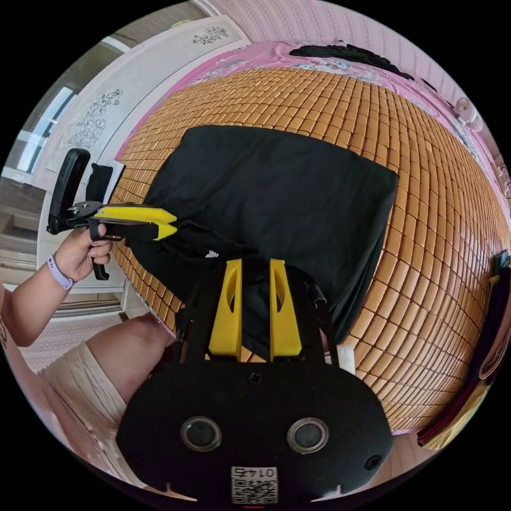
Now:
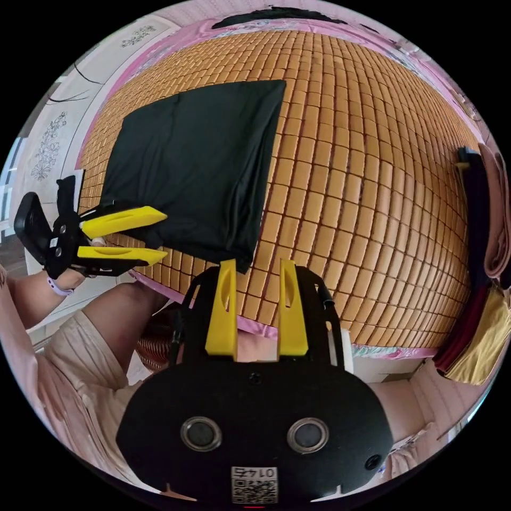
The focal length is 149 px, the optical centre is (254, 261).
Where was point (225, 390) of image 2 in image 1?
on the gripper
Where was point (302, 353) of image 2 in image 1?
on the gripper
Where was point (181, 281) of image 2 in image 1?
hidden
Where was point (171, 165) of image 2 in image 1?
[257, 231]
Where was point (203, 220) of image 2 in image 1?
hidden
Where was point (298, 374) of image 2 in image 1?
on the gripper
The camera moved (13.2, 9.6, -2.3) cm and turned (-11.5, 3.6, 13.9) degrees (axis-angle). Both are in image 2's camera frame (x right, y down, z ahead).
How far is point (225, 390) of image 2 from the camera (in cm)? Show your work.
In image 1: it moves with the camera, so can't triangulate
Depth ≈ 4.0 cm
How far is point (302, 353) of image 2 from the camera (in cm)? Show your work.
In image 1: it moves with the camera, so can't triangulate
Depth ≈ 5.7 cm
